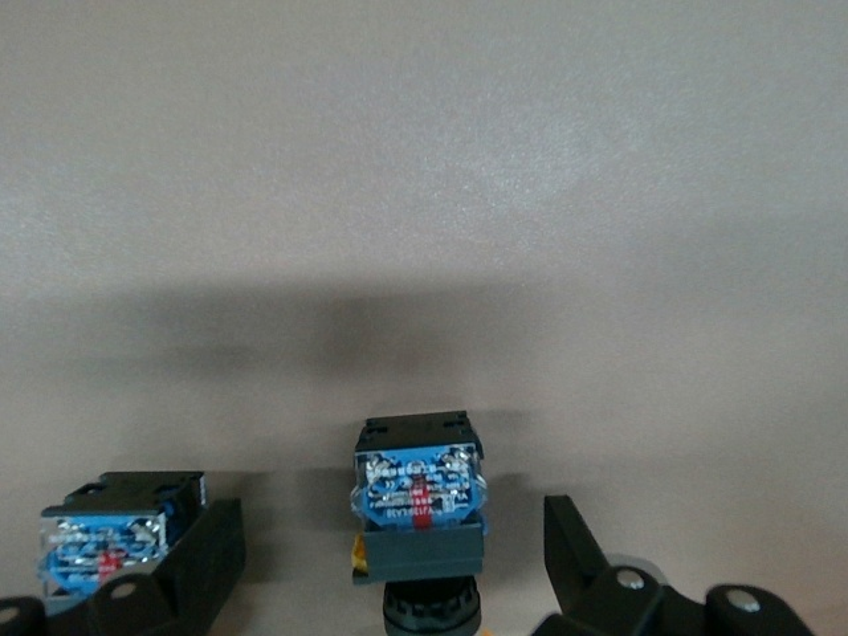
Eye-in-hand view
<question>How much space is there between your fingertips and the button at <416, 510>? I need it in cm.</question>
<answer>~2.6 centimetres</answer>
